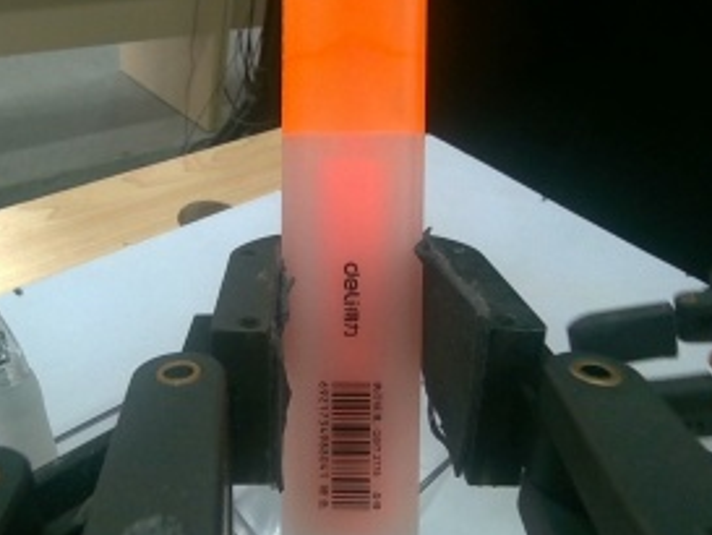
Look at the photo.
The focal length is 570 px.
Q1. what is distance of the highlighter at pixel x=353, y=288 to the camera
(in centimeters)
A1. about 9.4 centimeters

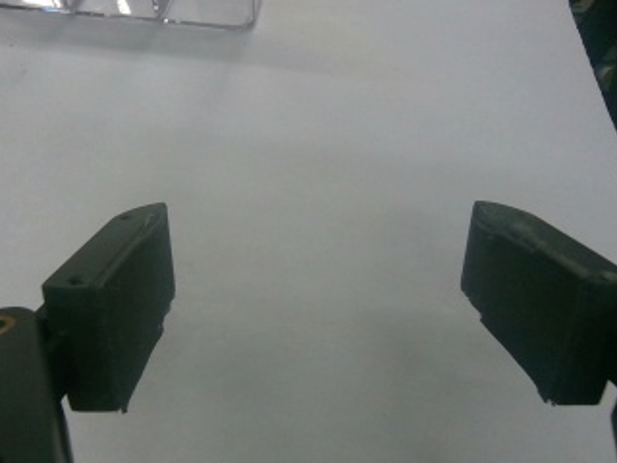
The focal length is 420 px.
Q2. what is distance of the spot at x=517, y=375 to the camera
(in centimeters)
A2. about 12.0 centimeters

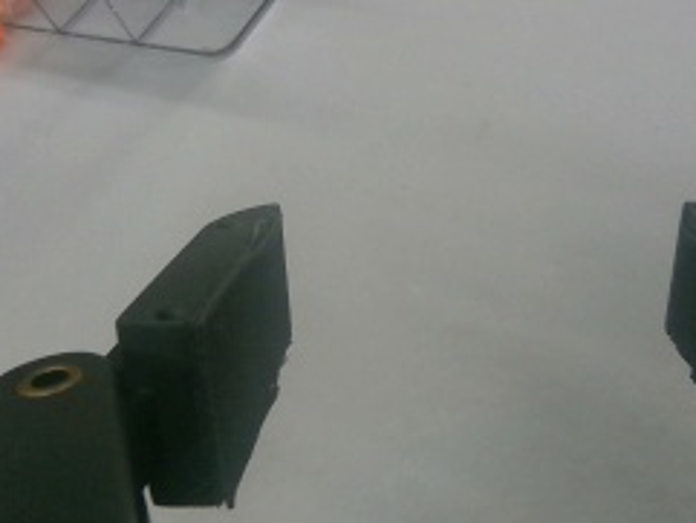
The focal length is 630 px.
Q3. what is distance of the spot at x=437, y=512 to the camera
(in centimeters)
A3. about 13.1 centimeters

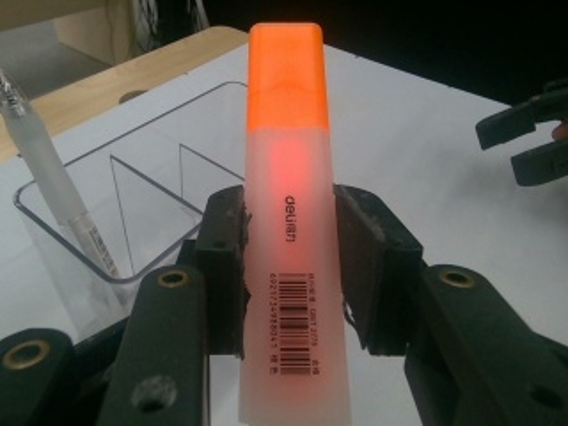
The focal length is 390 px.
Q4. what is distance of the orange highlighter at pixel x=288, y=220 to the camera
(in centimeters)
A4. about 9.0 centimeters

